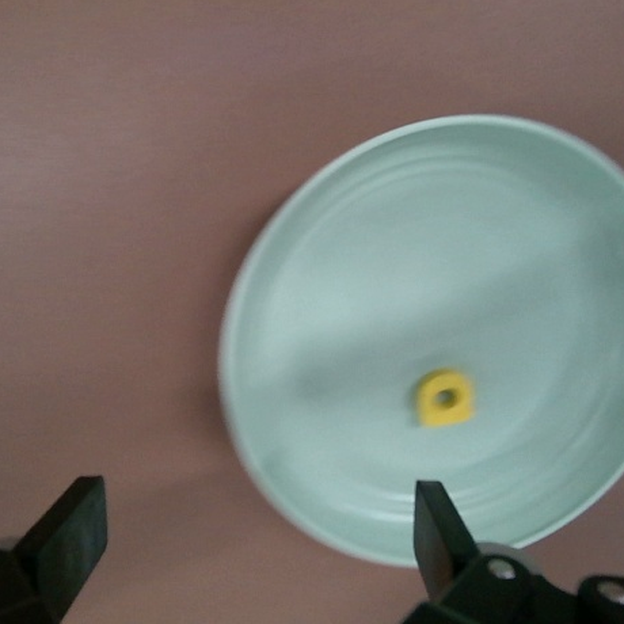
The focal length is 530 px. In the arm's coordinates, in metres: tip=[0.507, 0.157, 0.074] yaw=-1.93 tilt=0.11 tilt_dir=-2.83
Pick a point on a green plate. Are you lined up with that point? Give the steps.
Green plate: pixel (474, 243)
Where the gripper would land: (262, 409)
Gap right in the picture ≈ 0.095 m
Gap up in the picture ≈ 0.069 m
Picture right, in the arm's axes = (cos(yaw), sin(yaw)) = (cos(-1.93), sin(-1.93)) = (-0.352, -0.936)
Picture up, in the arm's axes = (-sin(yaw), cos(yaw)) = (0.936, -0.352)
Move = gap right × picture right + gap up × picture up = 0.095 × (-0.352, -0.936) + 0.069 × (0.936, -0.352) = (0.031, -0.113) m
Goal = tip + move = (0.507, 0.157) + (0.031, -0.113) = (0.538, 0.044) m
Length of the move = √(0.031² + (-0.113)²) = 0.117 m
Lined up (within 0.02 m)? 0.117 ≥ 0.02, so no
